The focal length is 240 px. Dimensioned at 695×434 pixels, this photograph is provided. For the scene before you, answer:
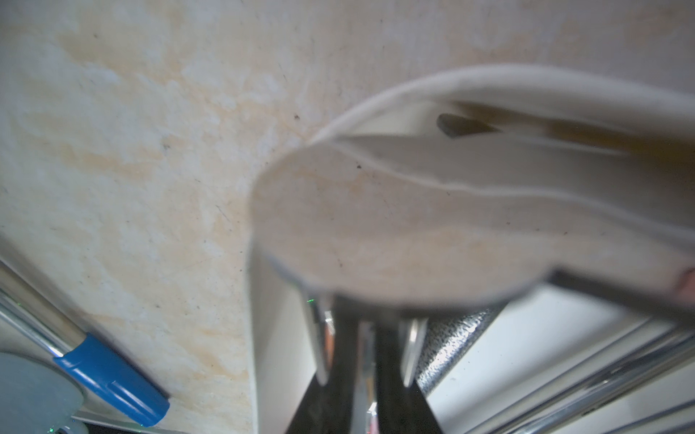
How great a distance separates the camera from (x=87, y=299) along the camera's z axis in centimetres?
19.6

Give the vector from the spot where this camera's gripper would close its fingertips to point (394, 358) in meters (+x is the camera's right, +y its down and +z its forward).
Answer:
(0.012, -0.015, -0.026)

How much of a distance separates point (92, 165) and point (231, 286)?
10.0 centimetres

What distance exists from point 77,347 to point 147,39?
9.55 inches

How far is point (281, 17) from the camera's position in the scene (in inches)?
3.72

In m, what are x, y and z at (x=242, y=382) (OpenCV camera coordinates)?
(-0.108, 0.143, 0.236)

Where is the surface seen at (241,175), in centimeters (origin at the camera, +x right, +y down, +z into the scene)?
(-6.0, -2.5, 12.9)

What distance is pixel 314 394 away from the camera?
6.5 cm

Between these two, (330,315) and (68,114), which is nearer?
(330,315)

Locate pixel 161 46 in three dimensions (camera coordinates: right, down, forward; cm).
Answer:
(-8.2, -7.2, 10.4)

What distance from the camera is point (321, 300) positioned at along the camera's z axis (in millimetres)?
88

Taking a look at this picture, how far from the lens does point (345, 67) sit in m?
0.100

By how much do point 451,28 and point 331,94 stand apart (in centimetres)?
5.1

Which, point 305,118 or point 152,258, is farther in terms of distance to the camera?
point 152,258

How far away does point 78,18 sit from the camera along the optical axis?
0.335ft

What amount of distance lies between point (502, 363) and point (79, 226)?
0.299 meters

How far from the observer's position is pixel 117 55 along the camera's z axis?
0.353ft

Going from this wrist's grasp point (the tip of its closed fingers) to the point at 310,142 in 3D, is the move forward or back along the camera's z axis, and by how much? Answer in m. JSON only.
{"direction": "forward", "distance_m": 0.022}

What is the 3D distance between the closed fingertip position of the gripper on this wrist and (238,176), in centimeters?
10.3

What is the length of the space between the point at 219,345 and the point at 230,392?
0.074m

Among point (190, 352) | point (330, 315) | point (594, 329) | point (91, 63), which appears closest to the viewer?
point (330, 315)

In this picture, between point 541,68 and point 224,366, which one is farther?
point 224,366

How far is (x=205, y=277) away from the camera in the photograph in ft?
0.559

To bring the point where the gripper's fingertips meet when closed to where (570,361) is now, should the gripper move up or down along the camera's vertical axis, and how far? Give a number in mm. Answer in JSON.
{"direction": "down", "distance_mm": 35}

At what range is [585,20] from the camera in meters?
0.086

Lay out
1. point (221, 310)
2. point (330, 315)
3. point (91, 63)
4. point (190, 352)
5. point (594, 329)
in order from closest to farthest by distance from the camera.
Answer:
point (330, 315) < point (91, 63) < point (594, 329) < point (221, 310) < point (190, 352)

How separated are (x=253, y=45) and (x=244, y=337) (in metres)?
0.192
